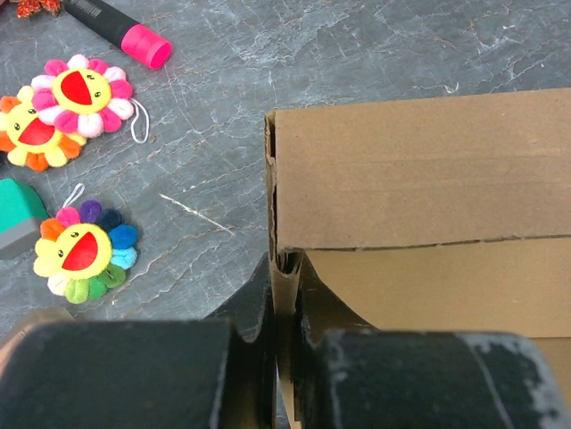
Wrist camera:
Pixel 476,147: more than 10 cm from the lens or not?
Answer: no
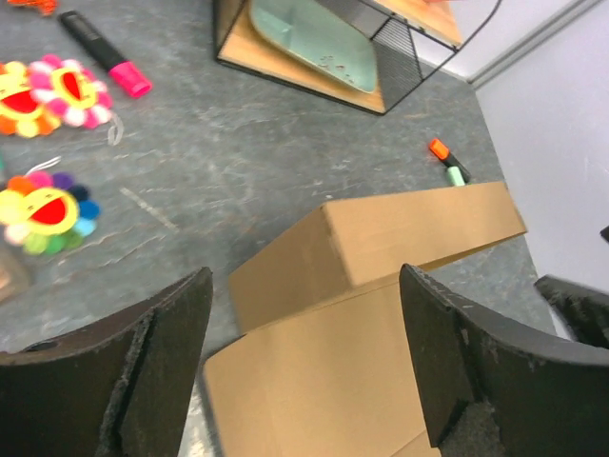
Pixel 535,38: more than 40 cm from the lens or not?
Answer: yes
